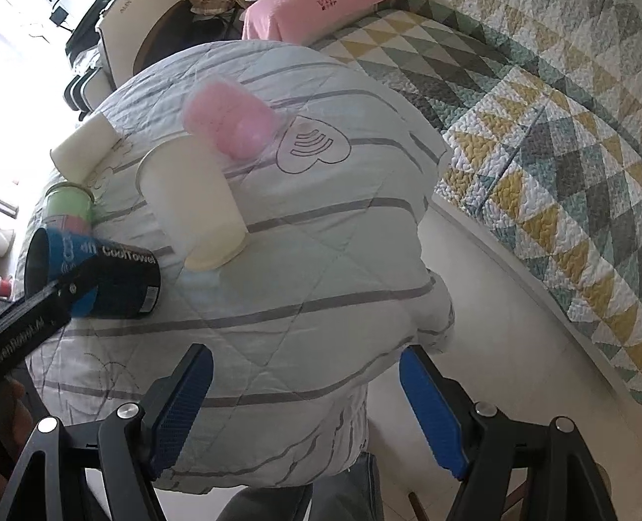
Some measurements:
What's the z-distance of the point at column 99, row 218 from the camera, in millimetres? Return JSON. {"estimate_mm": 283}
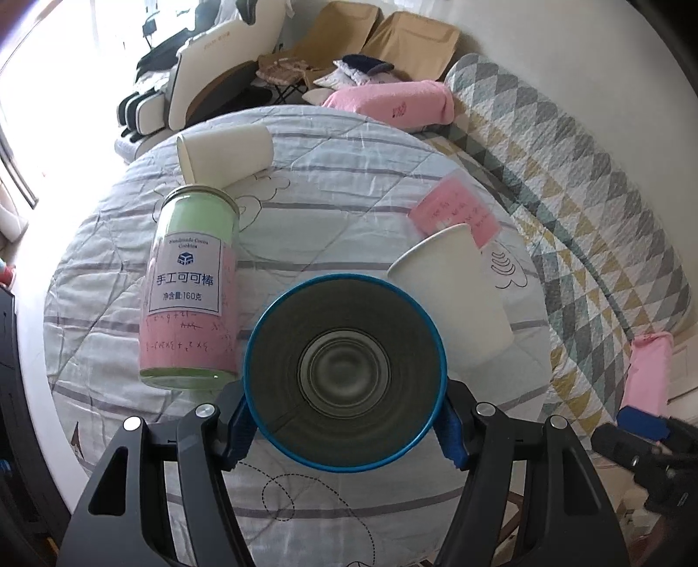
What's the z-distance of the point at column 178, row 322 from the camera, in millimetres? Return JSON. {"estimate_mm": 120}
